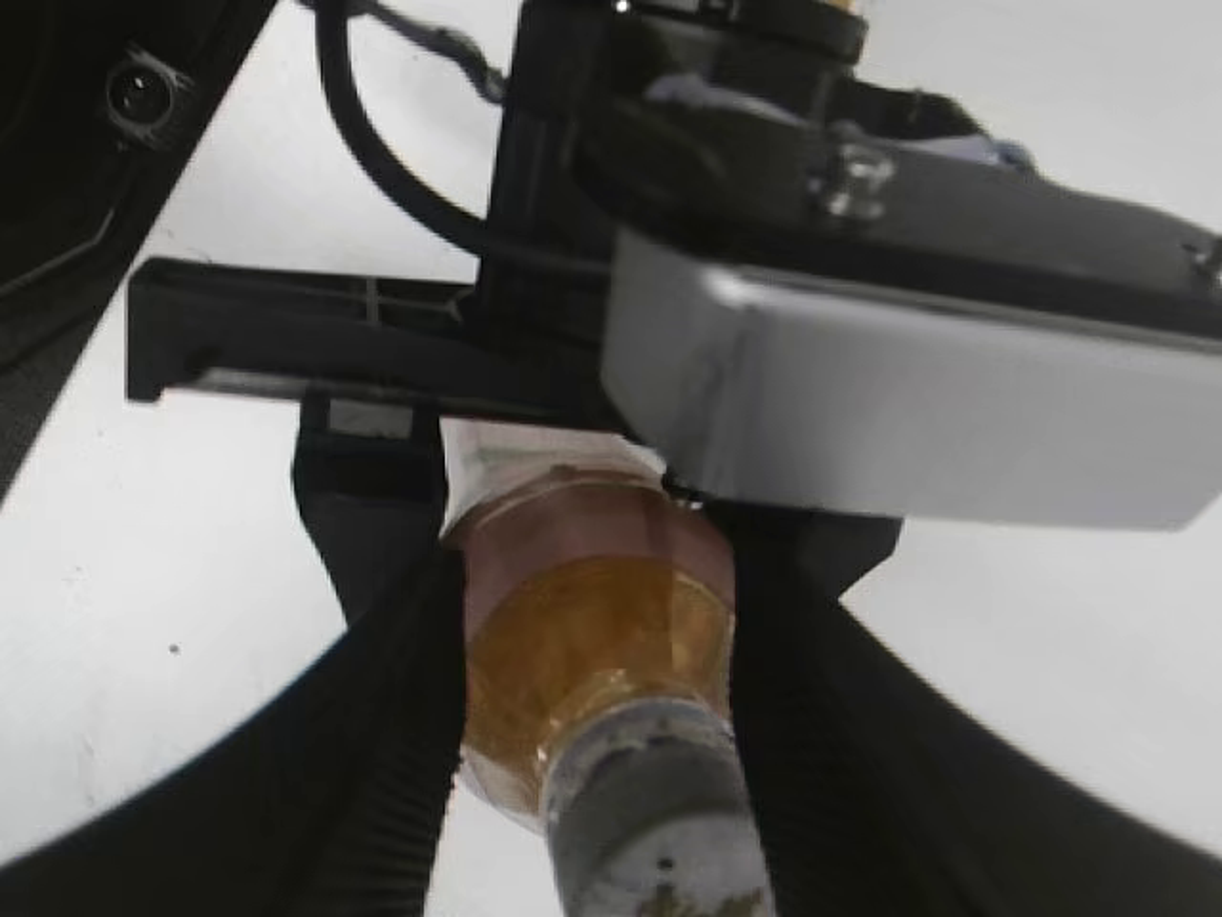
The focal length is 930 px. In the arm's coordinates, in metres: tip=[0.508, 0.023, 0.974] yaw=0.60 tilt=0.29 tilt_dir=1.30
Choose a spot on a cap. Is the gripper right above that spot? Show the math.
Cap: at (659, 849)
Where the gripper would land: (563, 540)
Gap right in the image ≈ 0.001 m
Gap up in the image ≈ -0.018 m
Image right, in the arm's axes = (cos(yaw), sin(yaw)) = (cos(0.60), sin(0.60)) = (0.825, 0.565)
Image up, in the arm's axes = (-sin(yaw), cos(yaw)) = (-0.565, 0.825)
Move = gap right * image right + gap up * image up = 0.001 * (0.825, 0.565) + (-0.018) * (-0.565, 0.825) = (0.011, -0.014) m
Target = tip + move = (0.508, 0.023) + (0.011, -0.014) = (0.519, 0.009) m
Distance to move = sqrt(0.011^2 + (-0.014)^2) = 0.018 m
Lined up (within 0.02 m)? 0.018 < 0.02, so yes
